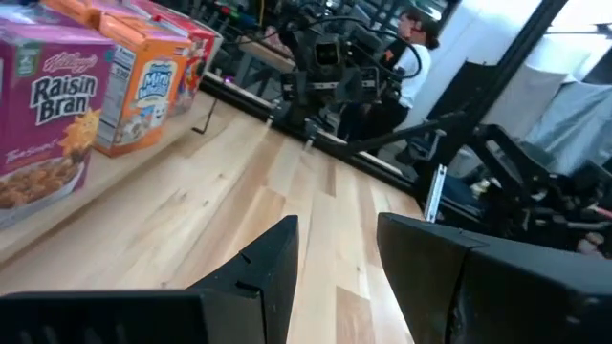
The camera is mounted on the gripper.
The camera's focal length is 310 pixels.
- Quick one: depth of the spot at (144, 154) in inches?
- Approx. 13.7 inches
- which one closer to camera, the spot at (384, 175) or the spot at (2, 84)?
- The spot at (2, 84)
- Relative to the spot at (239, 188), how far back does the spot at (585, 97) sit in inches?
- Approx. 61.4 inches
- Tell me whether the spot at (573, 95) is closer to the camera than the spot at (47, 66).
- Nope
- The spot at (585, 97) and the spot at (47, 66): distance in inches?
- Approx. 107.3 inches
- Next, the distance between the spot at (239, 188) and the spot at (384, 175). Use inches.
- Approx. 18.7 inches
